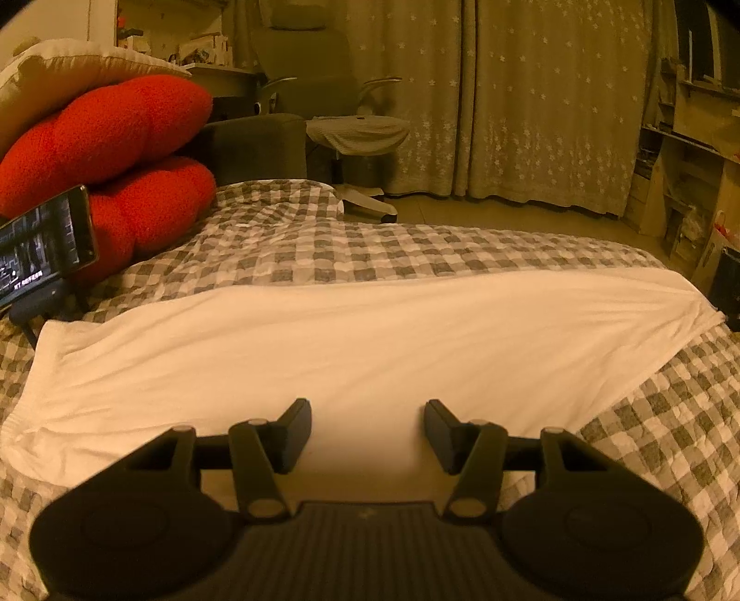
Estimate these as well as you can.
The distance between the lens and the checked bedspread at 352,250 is 318 mm.
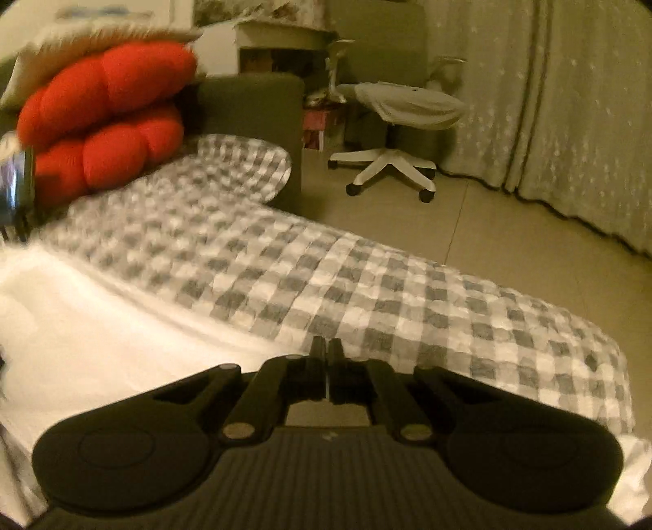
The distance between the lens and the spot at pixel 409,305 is 201 mm.
